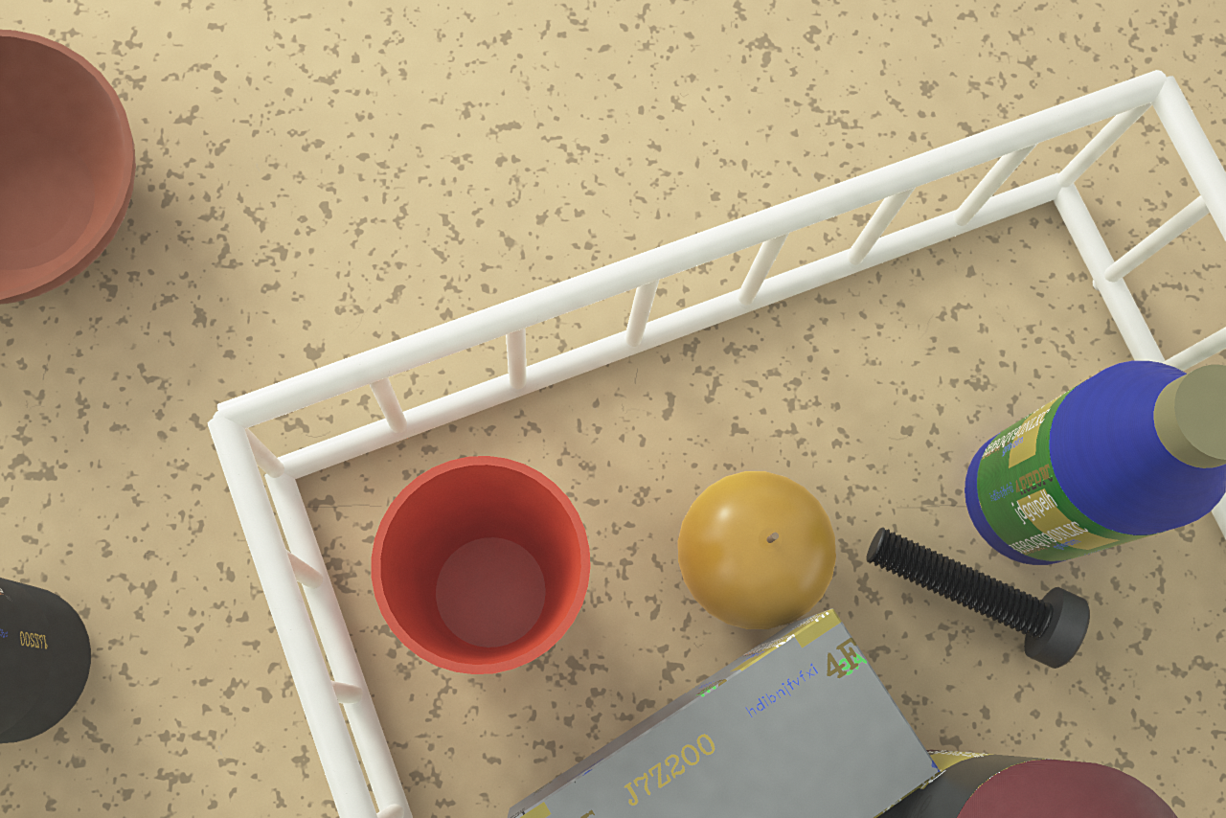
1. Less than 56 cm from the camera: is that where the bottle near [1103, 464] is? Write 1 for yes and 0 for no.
1
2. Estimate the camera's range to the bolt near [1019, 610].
48.6 cm.
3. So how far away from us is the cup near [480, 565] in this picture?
49.4 cm.
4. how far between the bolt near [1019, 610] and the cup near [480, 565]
21.4 cm.
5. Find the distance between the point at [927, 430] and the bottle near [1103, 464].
12.0 cm.
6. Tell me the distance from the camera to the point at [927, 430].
52.4 cm.
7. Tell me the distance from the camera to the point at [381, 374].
41.2 cm.
